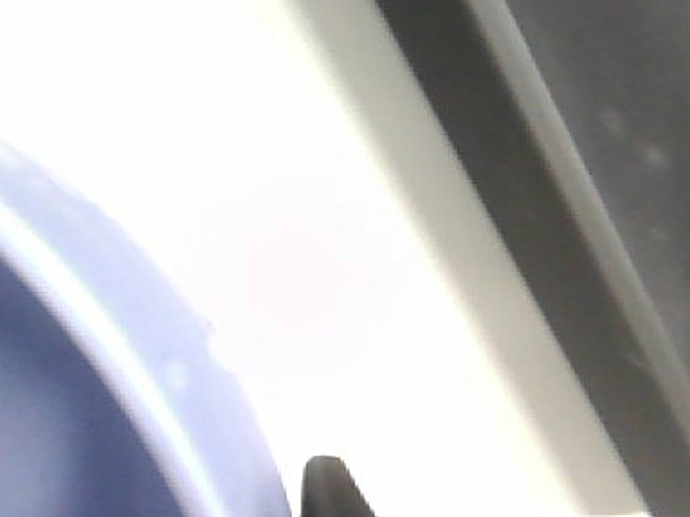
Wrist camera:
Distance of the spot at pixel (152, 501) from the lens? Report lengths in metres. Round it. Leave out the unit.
0.14
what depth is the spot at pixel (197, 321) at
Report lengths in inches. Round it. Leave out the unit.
5
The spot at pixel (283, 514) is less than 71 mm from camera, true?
No.
